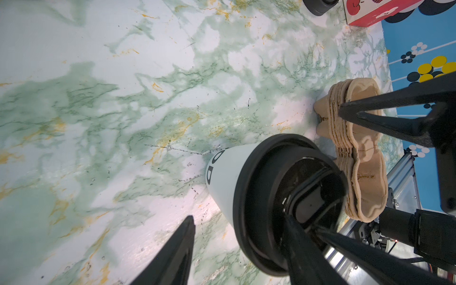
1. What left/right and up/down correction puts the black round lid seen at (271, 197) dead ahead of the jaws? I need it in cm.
2.0 centimetres to the right; 1.8 centimetres up.
